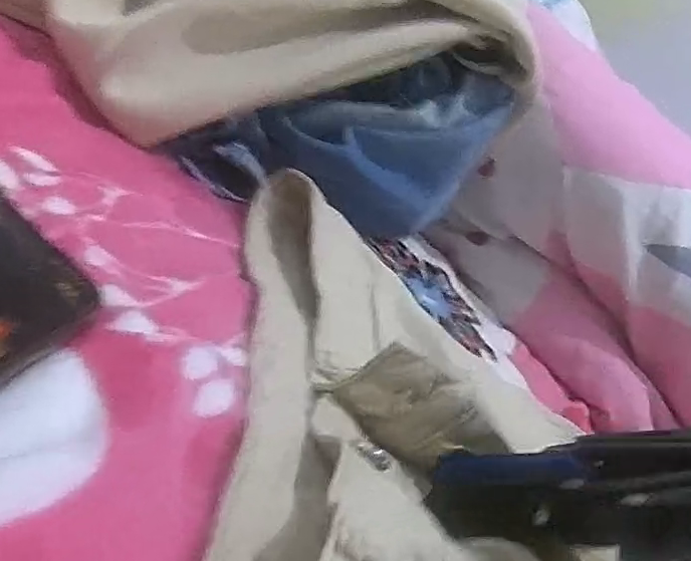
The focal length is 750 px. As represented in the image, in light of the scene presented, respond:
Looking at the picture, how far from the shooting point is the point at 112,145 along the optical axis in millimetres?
324

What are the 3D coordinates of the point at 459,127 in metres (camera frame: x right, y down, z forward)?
(0.068, -0.096, 0.453)

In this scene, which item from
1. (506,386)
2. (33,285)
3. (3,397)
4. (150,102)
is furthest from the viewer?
(506,386)

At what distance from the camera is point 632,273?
1.947 ft

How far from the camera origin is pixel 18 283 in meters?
0.190

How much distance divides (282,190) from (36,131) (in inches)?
5.39

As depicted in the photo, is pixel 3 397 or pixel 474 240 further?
pixel 474 240

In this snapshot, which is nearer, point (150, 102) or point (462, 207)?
point (150, 102)

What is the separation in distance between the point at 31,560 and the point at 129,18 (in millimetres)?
277

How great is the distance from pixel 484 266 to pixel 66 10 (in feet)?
1.374

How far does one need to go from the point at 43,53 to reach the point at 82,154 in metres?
0.088

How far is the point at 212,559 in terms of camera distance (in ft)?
0.518

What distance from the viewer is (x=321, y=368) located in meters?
0.265

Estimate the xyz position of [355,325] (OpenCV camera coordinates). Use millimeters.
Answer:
(4, 19, 315)

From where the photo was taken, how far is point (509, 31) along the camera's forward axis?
42.4cm

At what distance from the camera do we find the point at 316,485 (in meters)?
0.200

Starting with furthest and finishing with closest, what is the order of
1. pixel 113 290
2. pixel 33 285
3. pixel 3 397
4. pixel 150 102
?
pixel 150 102 > pixel 113 290 > pixel 33 285 > pixel 3 397

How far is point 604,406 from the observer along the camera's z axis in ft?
2.031

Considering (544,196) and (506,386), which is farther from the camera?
(544,196)

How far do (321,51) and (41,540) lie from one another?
302mm

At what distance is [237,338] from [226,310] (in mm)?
17

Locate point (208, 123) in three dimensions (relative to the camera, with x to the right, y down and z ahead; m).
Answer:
(-0.071, -0.084, 0.382)

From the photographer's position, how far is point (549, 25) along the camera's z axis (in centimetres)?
59.0
